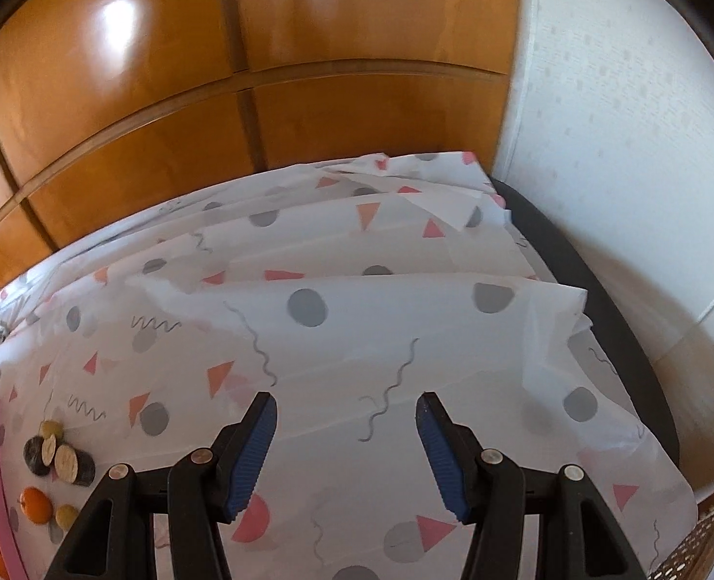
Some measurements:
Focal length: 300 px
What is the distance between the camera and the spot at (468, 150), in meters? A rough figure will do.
Its depth is about 0.43 m.
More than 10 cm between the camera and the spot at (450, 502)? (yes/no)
No.
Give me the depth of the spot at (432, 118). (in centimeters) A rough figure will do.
38 cm, roughly.
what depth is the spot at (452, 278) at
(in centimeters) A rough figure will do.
The depth is 21 cm.
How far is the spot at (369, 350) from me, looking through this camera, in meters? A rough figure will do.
About 0.22 m.
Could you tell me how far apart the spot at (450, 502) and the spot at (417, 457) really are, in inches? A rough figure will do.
Approximately 5 in.
